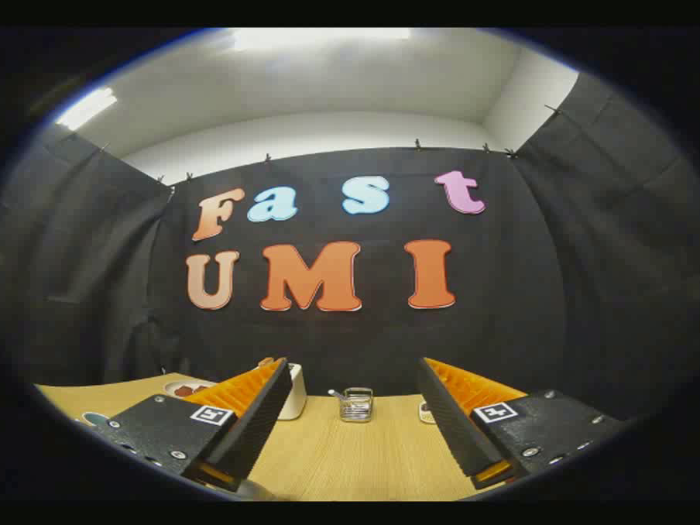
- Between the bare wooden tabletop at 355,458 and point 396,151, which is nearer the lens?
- The bare wooden tabletop at 355,458, it seems.
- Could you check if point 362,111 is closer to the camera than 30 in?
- nope
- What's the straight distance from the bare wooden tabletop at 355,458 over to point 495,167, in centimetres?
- About 126 cm.
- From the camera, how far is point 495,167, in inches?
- The camera is 36 in from point 495,167.
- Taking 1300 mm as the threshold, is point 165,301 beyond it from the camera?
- nope
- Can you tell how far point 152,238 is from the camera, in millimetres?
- 917 mm, roughly.
